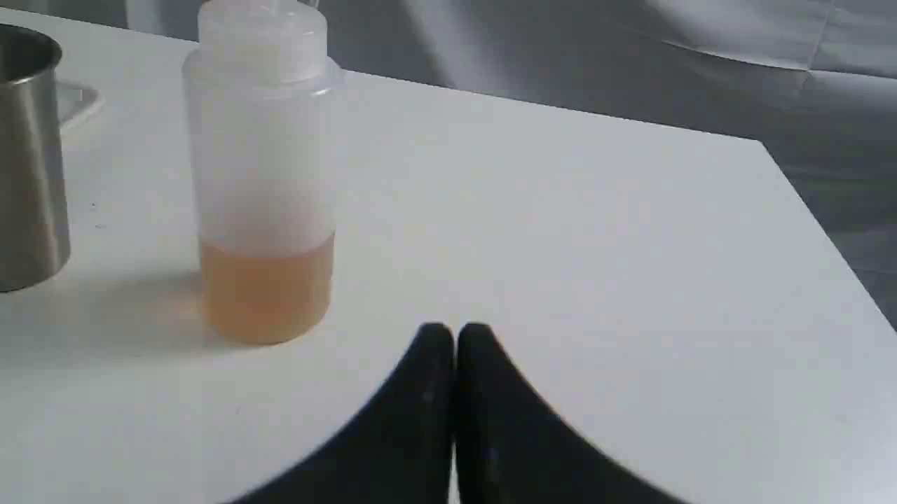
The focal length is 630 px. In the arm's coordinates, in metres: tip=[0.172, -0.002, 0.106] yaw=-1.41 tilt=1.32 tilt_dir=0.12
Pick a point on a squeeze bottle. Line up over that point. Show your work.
Squeeze bottle: at (262, 195)
Spot straight below the gripper: below the image
Gap right in the image ≈ -0.077 m
Gap up in the image ≈ 0.165 m
Image right, in the arm's axes = (cos(yaw), sin(yaw)) = (cos(-1.41), sin(-1.41)) = (0.160, -0.987)
Image up, in the arm's axes = (-sin(yaw), cos(yaw)) = (0.987, 0.160)
Move = gap right × image right + gap up × image up = -0.077 × (0.160, -0.987) + 0.165 × (0.987, 0.160) = (0.151, 0.102) m
Target = tip + move = (0.172, -0.002) + (0.151, 0.102) = (0.323, 0.100) m
Length of the move = √(0.151² + 0.102²) = 0.182 m
Lined up before the move (within 0.02 m)? 0.182 ≥ 0.02, so no
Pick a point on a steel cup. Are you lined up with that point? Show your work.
Steel cup: at (27, 160)
Spot straight below the gripper: below the image
Gap right in the image ≈ -0.197 m
Gap up in the image ≈ 0.190 m
Image right, in the arm's axes = (cos(yaw), sin(yaw)) = (cos(-1.41), sin(-1.41)) = (0.160, -0.987)
Image up, in the arm's axes = (-sin(yaw), cos(yaw)) = (0.987, 0.160)
Move = gap right × image right + gap up × image up = -0.197 × (0.160, -0.987) + 0.190 × (0.987, 0.160) = (0.156, 0.225) m
Target = tip + move = (0.172, -0.002) + (0.156, 0.225) = (0.328, 0.223) m
Length of the move = √(0.156² + 0.225²) = 0.274 m
Lined up (within 0.02 m)? 0.274 ≥ 0.02, so no
